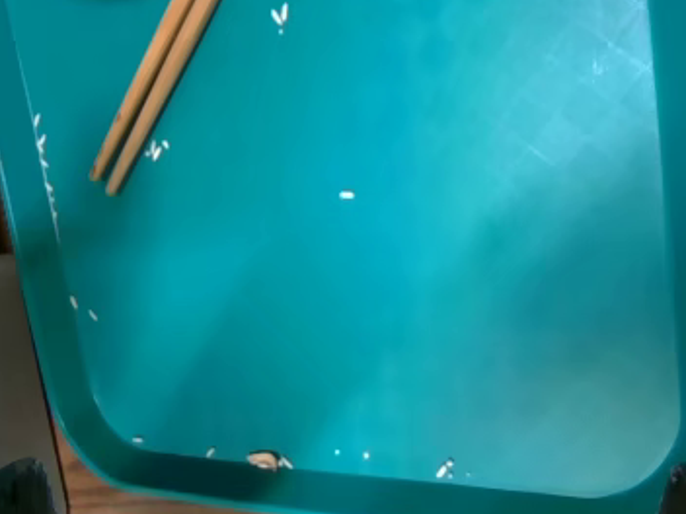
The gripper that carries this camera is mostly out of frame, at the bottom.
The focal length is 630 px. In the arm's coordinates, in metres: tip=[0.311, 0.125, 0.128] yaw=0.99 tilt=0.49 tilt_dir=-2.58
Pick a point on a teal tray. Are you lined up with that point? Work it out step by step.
Teal tray: pixel (472, 316)
Spot straight below the gripper: (527, 288)
Error right in the image ≈ -0.018 m
Error up in the image ≈ -0.012 m
Image right, in the arm's axes = (cos(yaw), sin(yaw)) = (cos(0.99), sin(0.99)) = (0.549, 0.836)
Image up, in the arm's axes = (-sin(yaw), cos(yaw)) = (-0.836, 0.549)
Move = error right × image right + error up × image up = -0.018 × (0.549, 0.836) + (-0.012) × (-0.836, 0.549) = (0.000, -0.022) m
New position = tip + move = (0.311, 0.125) + (0.000, -0.022) = (0.311, 0.103) m
Distance to move = √(0.000² + (-0.022)²) = 0.022 m
Lined up (within 0.02 m)? 0.022 ≥ 0.02, so no
